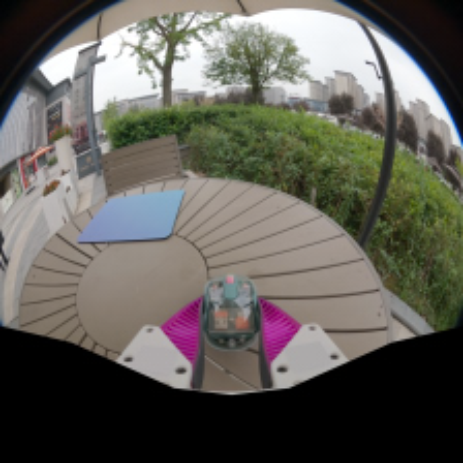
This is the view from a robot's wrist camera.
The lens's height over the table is 8.2 in.
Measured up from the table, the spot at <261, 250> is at 0.0 in.
